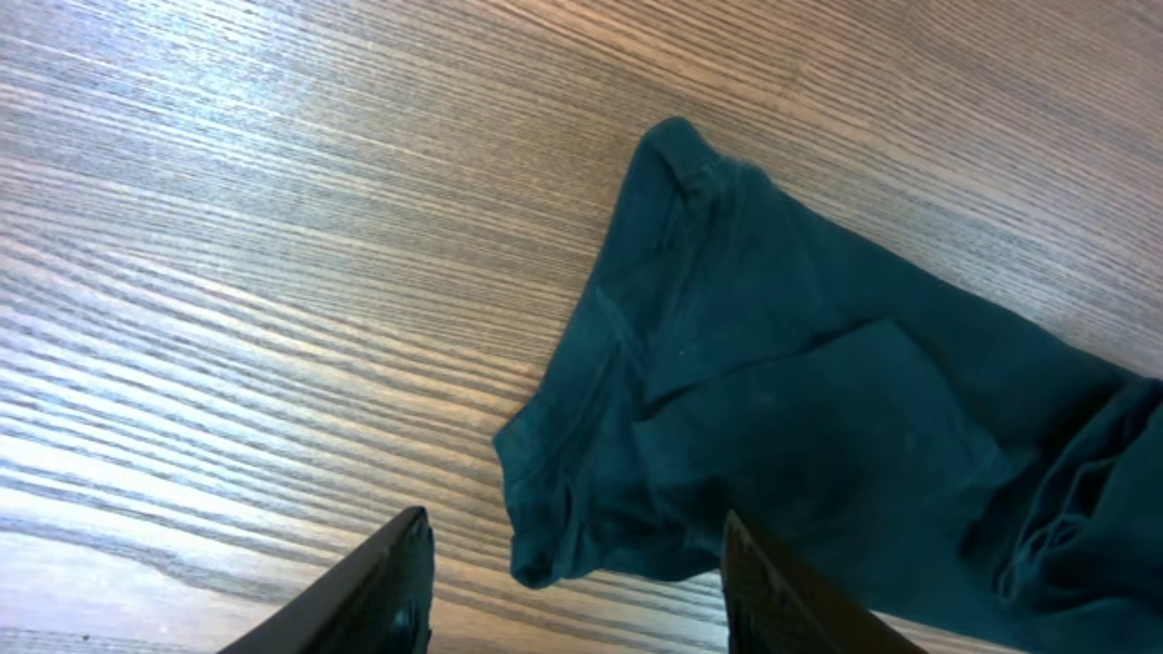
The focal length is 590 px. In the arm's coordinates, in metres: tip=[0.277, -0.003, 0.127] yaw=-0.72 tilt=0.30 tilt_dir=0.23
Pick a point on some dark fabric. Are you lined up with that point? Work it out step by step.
Dark fabric: pixel (785, 382)
Spot straight below the gripper: (517, 340)
Gap right in the image ≈ 0.113 m
Gap up in the image ≈ -0.022 m
Image right, in the arm's axes = (cos(yaw), sin(yaw)) = (cos(-0.72), sin(-0.72)) = (0.752, -0.659)
Image up, in the arm's axes = (-sin(yaw), cos(yaw)) = (0.659, 0.752)
Move = gap right × image right + gap up × image up = 0.113 × (0.752, -0.659) + (-0.022) × (0.659, 0.752) = (0.070, -0.091) m
Target = tip + move = (0.277, -0.003) + (0.070, -0.091) = (0.347, -0.094) m
Distance to move = √(0.070² + (-0.091)²) = 0.115 m
Lined up (within 0.02 m)? 0.115 ≥ 0.02, so no
